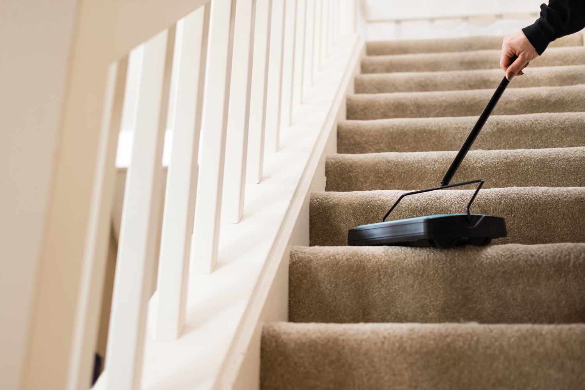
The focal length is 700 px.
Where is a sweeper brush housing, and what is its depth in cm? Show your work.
Location: (430, 231)
Edge pixels: (347, 235), (505, 227)
Size in the image = √((505 - 347)² + (235 - 227)²) = 158 px
True size ≈ 26.9 cm
Distance from the camera = focal length × true size / size in the image = 700 × 26.9 / 158 = 119.2 cm
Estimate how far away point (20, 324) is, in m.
0.762
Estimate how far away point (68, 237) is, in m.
0.783
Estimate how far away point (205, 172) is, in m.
1.144
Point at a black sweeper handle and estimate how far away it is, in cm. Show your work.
Location: (474, 132)
Edge pixels: (443, 185), (506, 78)
Size in the image = √((506 - 443)² + (185 - 78)²) = 124 px
True size ≈ 24.1 cm
Distance from the camera = focal length × true size / size in the image = 700 × 24.1 / 124 = 136.0 cm
